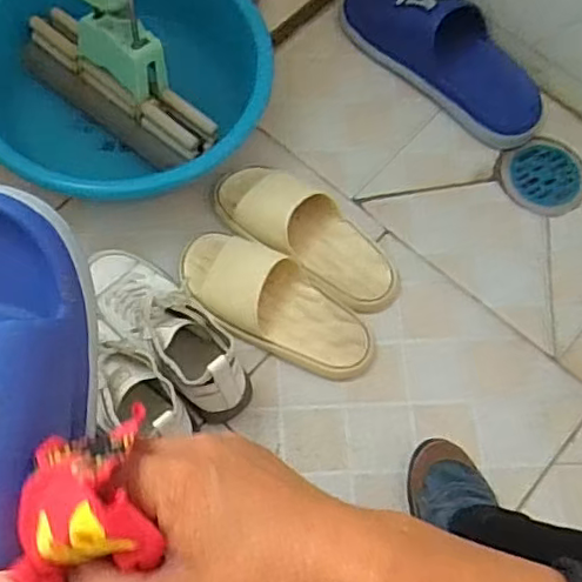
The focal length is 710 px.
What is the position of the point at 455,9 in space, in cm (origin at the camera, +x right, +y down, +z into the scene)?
(20.3, -34.7, 88.3)

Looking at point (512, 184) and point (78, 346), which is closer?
point (78, 346)

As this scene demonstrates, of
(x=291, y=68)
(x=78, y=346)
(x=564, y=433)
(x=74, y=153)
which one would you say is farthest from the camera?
(x=291, y=68)

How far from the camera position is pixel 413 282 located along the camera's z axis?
2.761 feet

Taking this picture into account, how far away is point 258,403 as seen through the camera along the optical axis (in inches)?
30.20

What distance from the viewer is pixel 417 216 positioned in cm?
87.4

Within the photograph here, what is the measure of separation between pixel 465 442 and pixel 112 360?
1.260 feet

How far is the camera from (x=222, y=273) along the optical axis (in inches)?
30.95

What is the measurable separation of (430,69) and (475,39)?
0.226 feet

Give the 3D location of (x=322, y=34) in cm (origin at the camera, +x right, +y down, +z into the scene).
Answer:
(4.3, -34.4, 95.6)

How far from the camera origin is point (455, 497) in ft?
2.265

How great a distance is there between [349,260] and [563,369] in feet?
0.893

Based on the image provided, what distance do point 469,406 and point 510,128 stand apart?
389 millimetres

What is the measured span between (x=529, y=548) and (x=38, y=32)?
2.576 feet

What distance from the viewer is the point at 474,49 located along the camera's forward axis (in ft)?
3.030

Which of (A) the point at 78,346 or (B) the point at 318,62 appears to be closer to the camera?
(A) the point at 78,346

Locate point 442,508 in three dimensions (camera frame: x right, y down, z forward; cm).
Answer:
(14.8, 21.2, 68.6)

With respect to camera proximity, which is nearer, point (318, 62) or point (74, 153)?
point (74, 153)

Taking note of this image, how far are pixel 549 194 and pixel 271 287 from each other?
39.6 cm

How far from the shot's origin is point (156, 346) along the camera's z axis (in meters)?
0.667

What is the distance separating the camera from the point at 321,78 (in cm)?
94.2

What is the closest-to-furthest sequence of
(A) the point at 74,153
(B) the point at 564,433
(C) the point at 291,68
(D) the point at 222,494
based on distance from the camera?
(D) the point at 222,494 → (B) the point at 564,433 → (A) the point at 74,153 → (C) the point at 291,68

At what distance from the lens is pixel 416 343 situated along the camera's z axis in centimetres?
80.7
